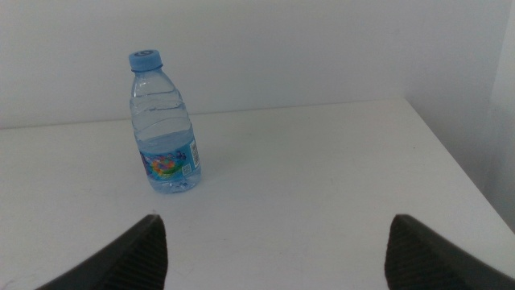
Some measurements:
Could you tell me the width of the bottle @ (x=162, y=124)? About 63 mm
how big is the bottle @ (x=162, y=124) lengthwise About 169 mm
